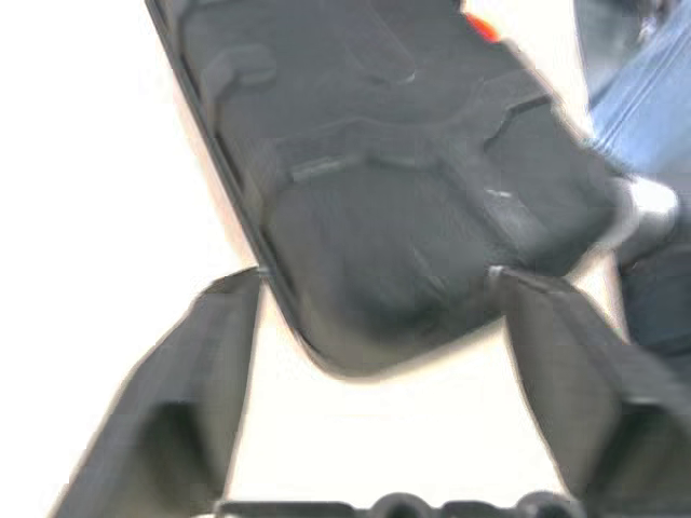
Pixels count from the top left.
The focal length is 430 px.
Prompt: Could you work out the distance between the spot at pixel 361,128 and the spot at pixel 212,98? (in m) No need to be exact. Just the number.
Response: 0.06

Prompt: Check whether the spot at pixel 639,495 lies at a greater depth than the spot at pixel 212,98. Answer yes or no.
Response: no

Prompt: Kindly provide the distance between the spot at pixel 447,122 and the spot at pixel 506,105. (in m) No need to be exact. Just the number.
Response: 0.03

